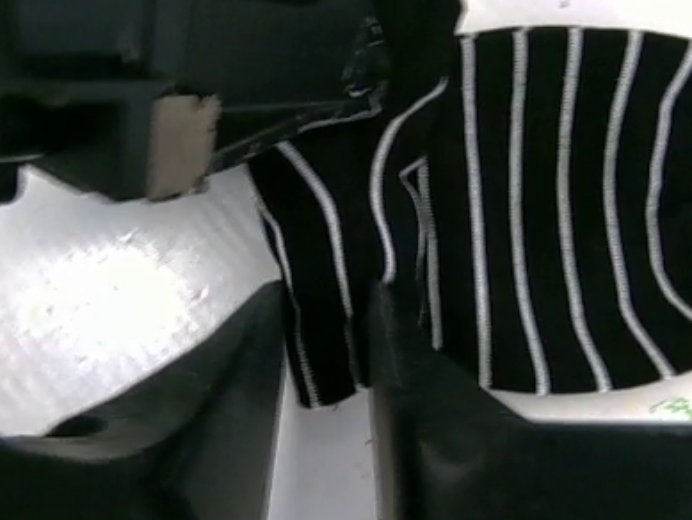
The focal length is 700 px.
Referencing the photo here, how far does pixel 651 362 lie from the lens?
15.6 cm

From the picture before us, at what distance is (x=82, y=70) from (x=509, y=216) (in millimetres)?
109

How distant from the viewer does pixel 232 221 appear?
162mm

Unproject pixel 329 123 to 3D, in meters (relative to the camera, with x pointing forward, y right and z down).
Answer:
(0.148, -0.003, -0.029)

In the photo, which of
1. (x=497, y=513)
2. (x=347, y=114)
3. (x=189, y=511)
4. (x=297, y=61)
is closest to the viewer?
(x=497, y=513)

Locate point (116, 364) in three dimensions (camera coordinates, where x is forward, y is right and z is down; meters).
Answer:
(0.162, -0.053, 0.024)

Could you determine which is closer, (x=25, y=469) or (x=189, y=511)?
(x=25, y=469)

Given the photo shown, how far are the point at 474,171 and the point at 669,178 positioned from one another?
45mm

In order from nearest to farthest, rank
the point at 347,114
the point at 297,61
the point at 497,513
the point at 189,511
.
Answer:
the point at 497,513 → the point at 189,511 → the point at 297,61 → the point at 347,114

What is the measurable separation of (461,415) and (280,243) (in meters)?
0.078

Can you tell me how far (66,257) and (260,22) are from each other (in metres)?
0.083

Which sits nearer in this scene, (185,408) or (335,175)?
(185,408)

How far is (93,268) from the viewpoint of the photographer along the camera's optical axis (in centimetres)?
16.2

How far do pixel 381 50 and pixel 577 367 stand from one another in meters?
0.081

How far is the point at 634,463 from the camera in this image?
33mm

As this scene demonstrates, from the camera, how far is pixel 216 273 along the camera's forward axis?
0.530 ft

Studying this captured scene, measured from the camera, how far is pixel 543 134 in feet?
0.516

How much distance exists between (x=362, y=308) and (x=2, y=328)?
84mm

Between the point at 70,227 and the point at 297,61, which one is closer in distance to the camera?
the point at 297,61

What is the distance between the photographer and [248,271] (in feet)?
0.530

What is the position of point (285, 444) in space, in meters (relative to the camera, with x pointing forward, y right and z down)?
(0.162, -0.014, 0.042)

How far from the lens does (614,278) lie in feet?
0.513

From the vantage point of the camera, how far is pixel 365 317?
0.498ft
